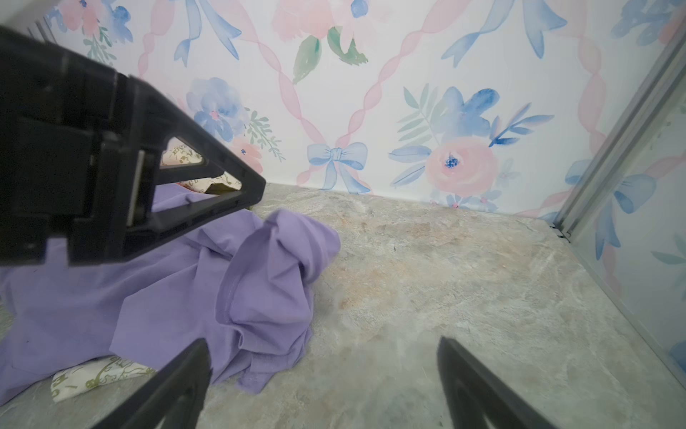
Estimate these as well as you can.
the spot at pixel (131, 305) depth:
26.7 centimeters
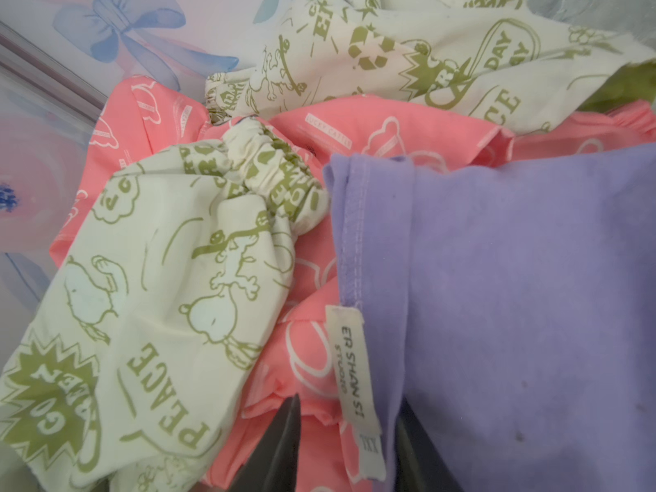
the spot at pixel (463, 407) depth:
7.9 centimeters
